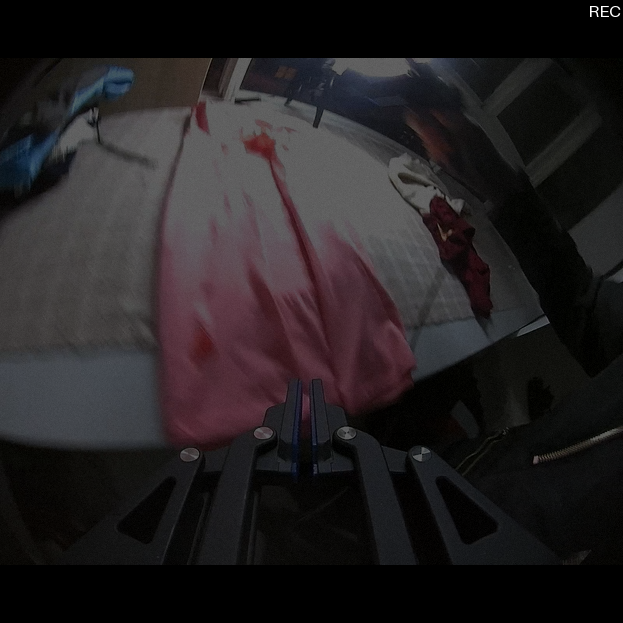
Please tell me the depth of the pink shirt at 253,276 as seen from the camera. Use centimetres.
~21.4 centimeters
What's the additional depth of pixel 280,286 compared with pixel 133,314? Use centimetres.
~5.9 centimeters
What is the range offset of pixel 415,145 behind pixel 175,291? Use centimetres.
~54.2 centimeters
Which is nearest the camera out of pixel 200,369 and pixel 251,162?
pixel 200,369
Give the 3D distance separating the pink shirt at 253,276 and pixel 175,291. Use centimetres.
~7.2 centimeters
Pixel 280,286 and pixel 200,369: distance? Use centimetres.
~10.4 centimeters
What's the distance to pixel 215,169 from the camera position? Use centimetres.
~25.2 centimeters
